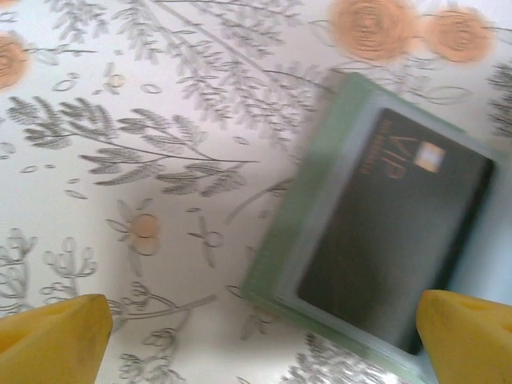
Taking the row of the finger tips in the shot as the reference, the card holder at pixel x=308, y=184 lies above it.
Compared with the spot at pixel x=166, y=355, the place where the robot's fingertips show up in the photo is higher.
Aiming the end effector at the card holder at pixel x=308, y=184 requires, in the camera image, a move up.
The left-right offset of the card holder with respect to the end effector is 1.9 centimetres right.
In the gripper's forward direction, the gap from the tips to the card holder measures 5.3 centimetres.
